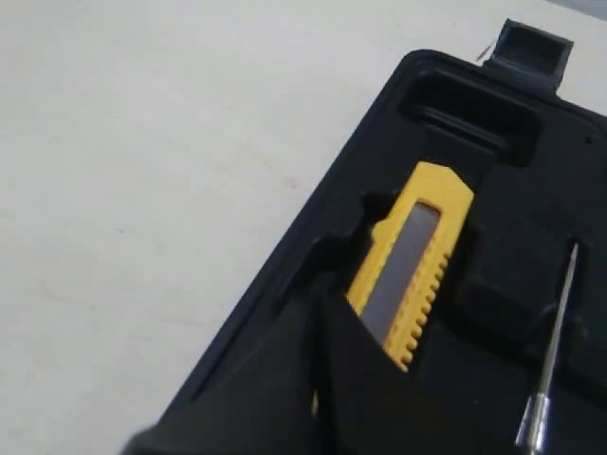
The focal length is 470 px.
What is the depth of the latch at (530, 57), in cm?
19.6
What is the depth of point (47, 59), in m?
0.208
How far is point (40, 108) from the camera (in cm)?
19.2
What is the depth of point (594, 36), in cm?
25.6
